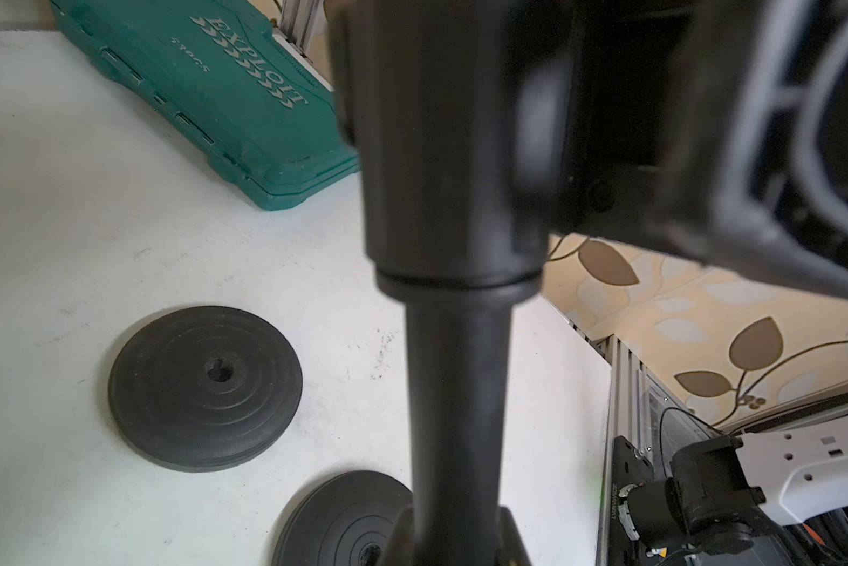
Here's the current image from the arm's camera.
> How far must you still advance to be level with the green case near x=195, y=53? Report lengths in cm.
33.8
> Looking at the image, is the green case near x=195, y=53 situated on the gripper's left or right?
left
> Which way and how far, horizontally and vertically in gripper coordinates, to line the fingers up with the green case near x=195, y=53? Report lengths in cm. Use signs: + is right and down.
[-23.9, -14.5]
